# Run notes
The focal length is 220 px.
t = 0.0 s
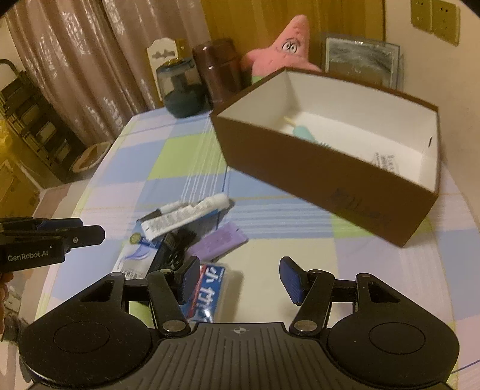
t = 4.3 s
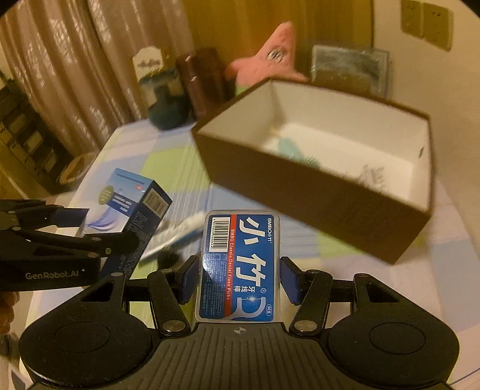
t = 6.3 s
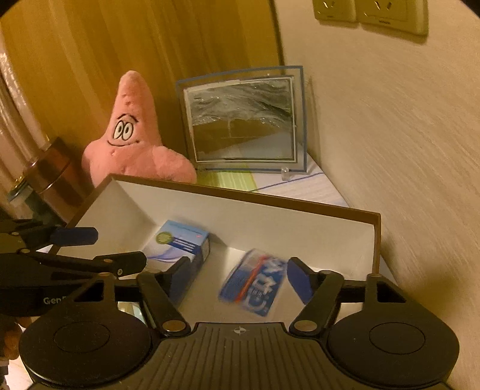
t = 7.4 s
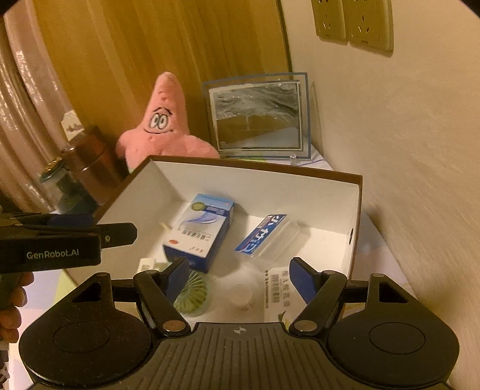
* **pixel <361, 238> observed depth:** 11.8 in
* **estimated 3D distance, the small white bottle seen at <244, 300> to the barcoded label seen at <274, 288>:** 1.7 in
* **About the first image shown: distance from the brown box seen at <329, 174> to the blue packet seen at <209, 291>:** 7.9 in
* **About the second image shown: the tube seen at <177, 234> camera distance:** 13.0 in
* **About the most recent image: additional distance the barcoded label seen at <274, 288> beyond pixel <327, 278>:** 6.5 in
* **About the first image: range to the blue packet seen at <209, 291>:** 9.7 in
